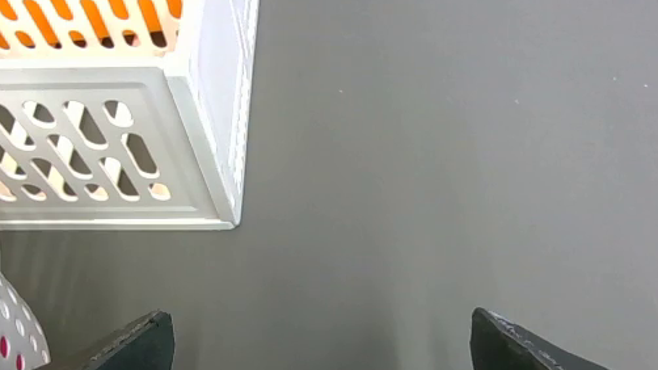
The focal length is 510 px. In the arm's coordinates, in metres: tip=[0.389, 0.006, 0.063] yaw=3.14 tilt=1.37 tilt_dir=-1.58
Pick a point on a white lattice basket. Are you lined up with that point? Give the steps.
White lattice basket: pixel (101, 121)
Where the gripper would land if lowered straight down: (320, 368)
Offset right in the picture ≈ -0.066 m
Offset up in the picture ≈ 0.055 m
Picture right, in the arm's axes = (cos(yaw), sin(yaw)) = (cos(3.14), sin(3.14)) = (-1.000, 0.002)
Picture up, in the arm's axes = (-sin(yaw), cos(yaw)) = (-0.002, -1.000)
Move = offset right * picture right + offset up * picture up = -0.066 * (-1.000, 0.002) + 0.055 * (-0.002, -1.000) = (0.066, -0.055) m
Goal = tip + move = (0.389, 0.006) + (0.066, -0.055) = (0.455, -0.049) m
Distance to move = sqrt(0.066^2 + (-0.055)^2) = 0.086 m
Lined up (within 0.02 m)? 0.086 >= 0.02, so no
